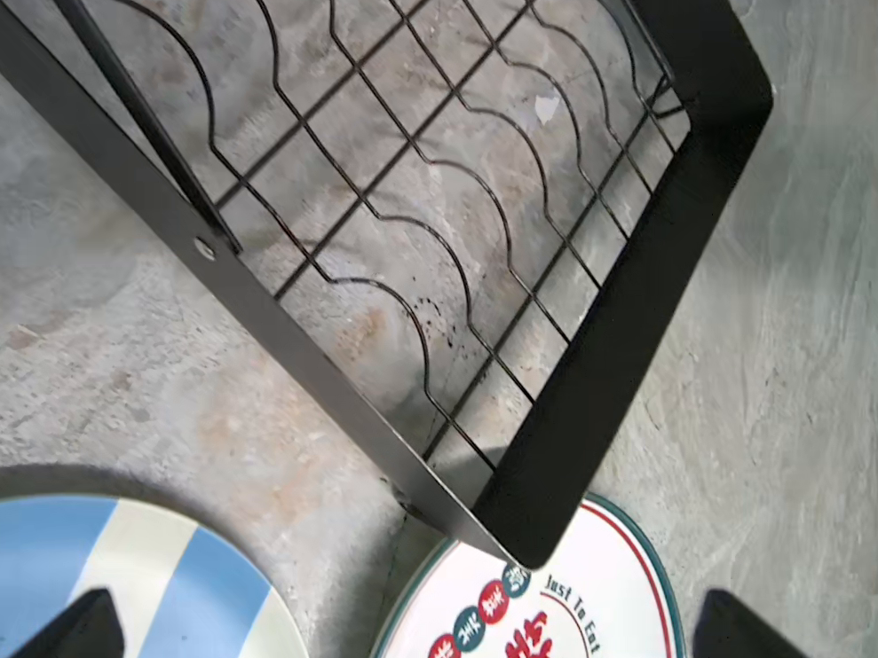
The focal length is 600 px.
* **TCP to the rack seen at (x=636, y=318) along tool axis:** 17.0 cm
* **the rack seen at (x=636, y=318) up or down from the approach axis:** down
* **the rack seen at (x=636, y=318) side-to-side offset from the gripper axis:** right 10.4 cm
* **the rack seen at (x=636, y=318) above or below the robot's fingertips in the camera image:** above
